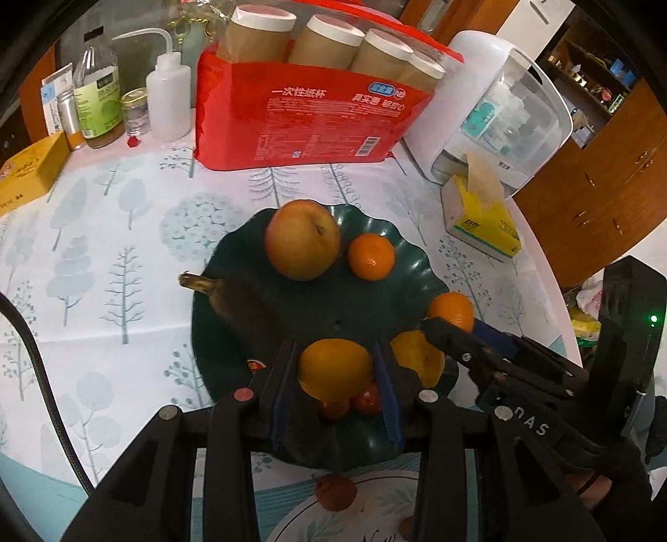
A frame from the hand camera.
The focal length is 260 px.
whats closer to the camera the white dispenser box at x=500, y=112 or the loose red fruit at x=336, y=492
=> The loose red fruit sits closer.
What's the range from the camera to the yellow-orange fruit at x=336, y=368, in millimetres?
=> I'd estimate 103 mm.
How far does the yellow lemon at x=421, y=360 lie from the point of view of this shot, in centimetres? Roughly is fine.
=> Somewhere near 18 cm.
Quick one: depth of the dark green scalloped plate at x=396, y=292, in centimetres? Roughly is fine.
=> 26 cm, roughly.
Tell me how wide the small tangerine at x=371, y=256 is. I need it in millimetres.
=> Somewhere near 47 mm.
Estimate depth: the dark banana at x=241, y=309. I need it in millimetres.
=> I'd say 171 mm.
